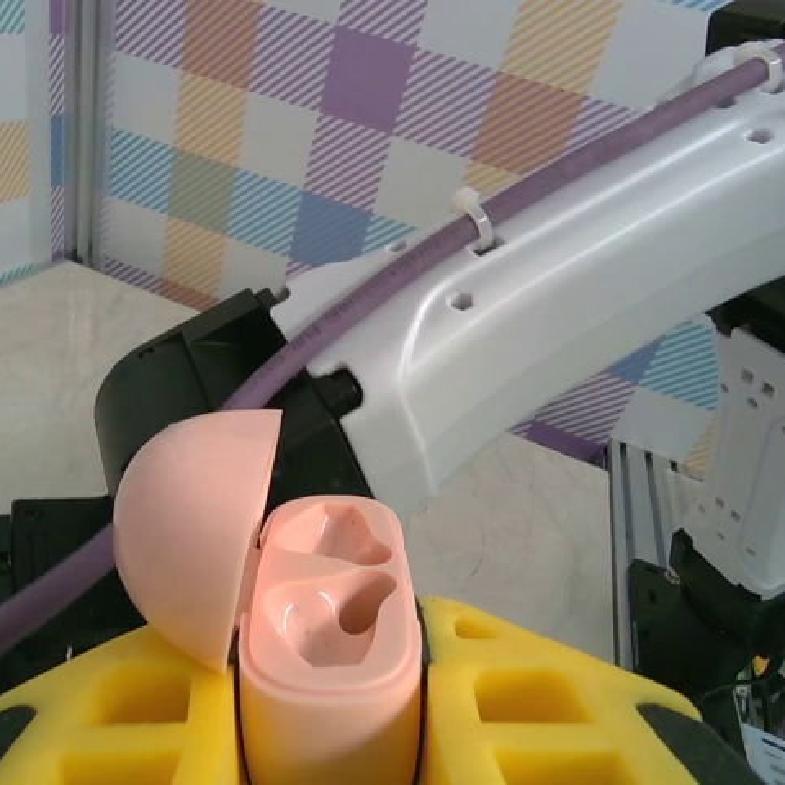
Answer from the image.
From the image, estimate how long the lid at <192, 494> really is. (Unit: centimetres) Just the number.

3.1

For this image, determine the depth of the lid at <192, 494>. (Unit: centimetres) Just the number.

8.0

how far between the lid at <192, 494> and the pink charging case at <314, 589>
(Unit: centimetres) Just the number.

1.9

